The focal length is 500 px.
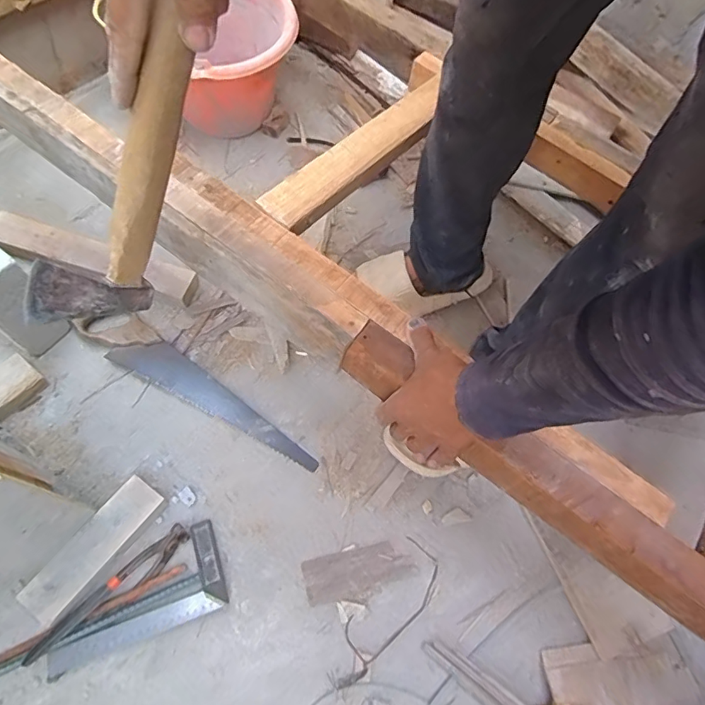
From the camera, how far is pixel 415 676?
65.5 centimetres

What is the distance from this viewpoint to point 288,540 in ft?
2.341

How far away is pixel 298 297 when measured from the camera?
0.551 meters

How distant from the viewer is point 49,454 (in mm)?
731

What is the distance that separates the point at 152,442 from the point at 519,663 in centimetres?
60.8

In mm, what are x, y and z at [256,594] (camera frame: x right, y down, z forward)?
(-131, 331, 679)

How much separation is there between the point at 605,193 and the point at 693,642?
68.2 cm

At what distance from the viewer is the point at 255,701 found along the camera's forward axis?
24.81 inches

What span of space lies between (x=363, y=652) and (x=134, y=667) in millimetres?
294

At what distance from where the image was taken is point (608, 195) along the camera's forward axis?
790mm

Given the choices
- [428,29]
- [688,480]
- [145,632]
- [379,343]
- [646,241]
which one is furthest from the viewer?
[428,29]

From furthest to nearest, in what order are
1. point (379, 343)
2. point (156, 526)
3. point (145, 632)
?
point (156, 526) → point (145, 632) → point (379, 343)

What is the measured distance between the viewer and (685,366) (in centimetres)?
26.1

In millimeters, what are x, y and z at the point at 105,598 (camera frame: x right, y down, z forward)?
(-316, 316, 638)

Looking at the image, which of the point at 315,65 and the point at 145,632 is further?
the point at 315,65

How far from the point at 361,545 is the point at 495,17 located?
650mm

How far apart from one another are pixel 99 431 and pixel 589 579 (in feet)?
2.472

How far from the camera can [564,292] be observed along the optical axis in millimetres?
582

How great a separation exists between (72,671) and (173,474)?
26.2 centimetres

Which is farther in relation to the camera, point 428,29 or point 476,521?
point 428,29

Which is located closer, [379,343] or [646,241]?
[646,241]

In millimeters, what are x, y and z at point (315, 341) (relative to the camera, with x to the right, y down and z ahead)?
(-42, -13, 567)

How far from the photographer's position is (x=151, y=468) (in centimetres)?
74.0
